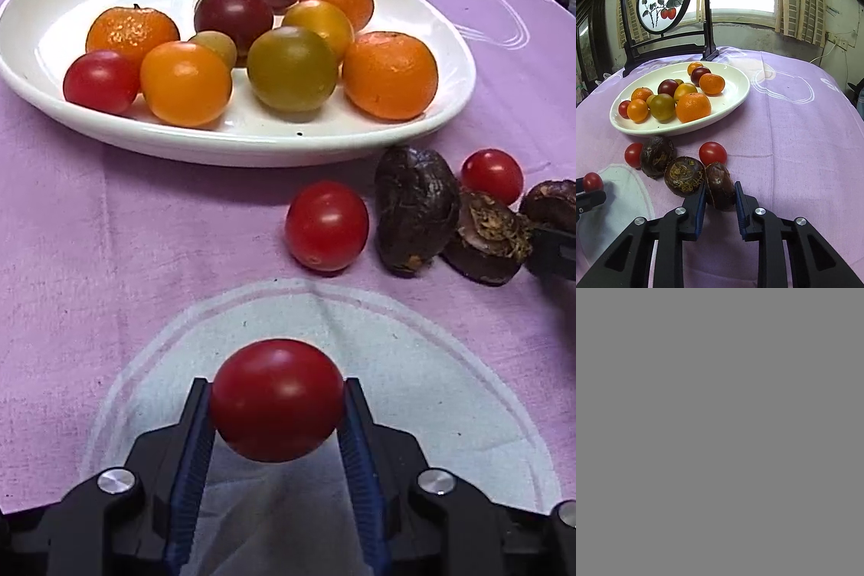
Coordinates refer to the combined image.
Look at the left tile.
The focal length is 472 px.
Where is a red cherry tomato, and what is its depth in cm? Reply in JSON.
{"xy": [274, 390], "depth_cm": 10.3}
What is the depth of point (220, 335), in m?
0.15
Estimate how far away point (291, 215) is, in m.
0.16
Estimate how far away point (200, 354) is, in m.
0.15
